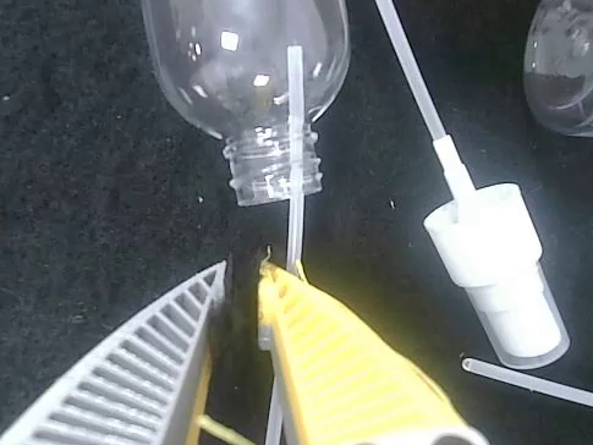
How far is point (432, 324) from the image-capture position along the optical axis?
14.9cm

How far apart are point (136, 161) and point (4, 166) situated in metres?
0.033

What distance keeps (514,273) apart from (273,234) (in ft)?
0.196

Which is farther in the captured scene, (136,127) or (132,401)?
(136,127)

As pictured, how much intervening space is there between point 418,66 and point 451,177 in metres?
0.038

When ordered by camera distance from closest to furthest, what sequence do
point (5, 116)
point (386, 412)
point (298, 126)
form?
point (386, 412)
point (298, 126)
point (5, 116)

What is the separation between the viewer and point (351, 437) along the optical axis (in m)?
0.087

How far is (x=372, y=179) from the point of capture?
15.0 centimetres

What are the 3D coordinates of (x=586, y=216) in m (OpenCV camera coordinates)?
(0.080, -0.002, 0.156)

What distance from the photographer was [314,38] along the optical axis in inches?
4.55

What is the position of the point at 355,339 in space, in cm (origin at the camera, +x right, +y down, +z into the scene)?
(1.1, 2.2, 10.5)

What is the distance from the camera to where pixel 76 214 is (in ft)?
0.464

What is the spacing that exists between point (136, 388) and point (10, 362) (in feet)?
0.199

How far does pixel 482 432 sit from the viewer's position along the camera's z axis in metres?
0.148

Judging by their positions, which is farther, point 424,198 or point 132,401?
point 424,198

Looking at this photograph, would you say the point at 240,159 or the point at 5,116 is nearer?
the point at 240,159

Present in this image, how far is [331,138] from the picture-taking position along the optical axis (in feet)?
0.490

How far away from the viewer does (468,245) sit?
13.3cm

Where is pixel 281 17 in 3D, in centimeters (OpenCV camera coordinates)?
(-0.3, -4.2, 11.1)

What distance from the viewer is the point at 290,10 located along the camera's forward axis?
0.368ft

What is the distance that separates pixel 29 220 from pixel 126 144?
0.100 feet

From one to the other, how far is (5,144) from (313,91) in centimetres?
8.2

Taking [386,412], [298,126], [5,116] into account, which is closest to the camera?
[386,412]
